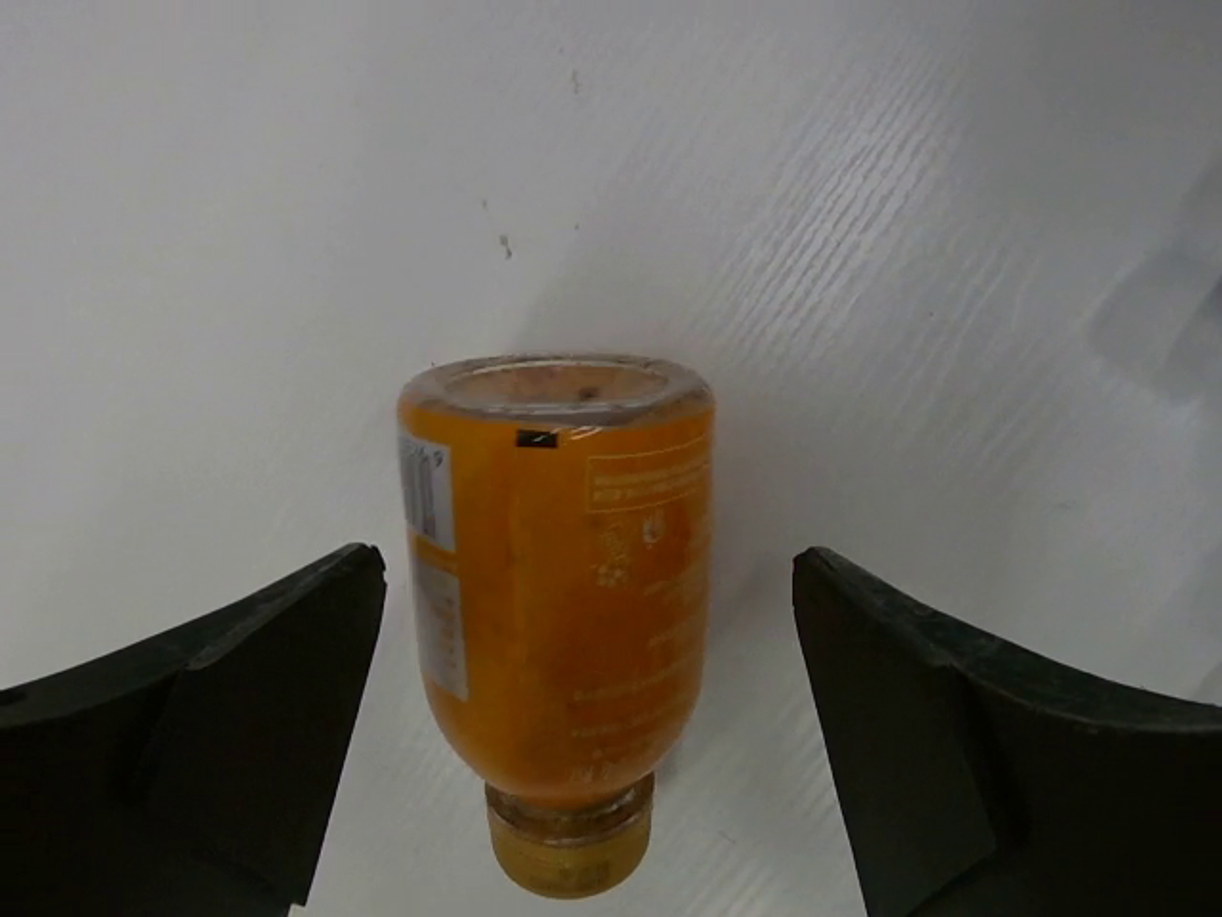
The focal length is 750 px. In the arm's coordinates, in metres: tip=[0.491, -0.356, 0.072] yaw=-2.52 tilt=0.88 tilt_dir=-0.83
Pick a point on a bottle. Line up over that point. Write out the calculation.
Bottle: pixel (558, 472)
Where the gripper would land: (586, 550)
Offset right in the image ~ 0.002 m
Offset up in the image ~ 0.016 m
Image right, in the arm's axes = (cos(yaw), sin(yaw)) = (cos(-2.52), sin(-2.52)) = (-0.813, -0.582)
Image up, in the arm's axes = (-sin(yaw), cos(yaw)) = (0.582, -0.813)
Move = offset right * image right + offset up * image up = 0.002 * (-0.813, -0.582) + 0.016 * (0.582, -0.813) = (0.008, -0.014) m
Target = tip + move = (0.491, -0.356) + (0.008, -0.014) = (0.499, -0.370) m
Distance to move = sqrt(0.008**2 + (-0.014)**2) = 0.016 m
Already lined up (within 0.02 m)? 0.016 < 0.02, so yes
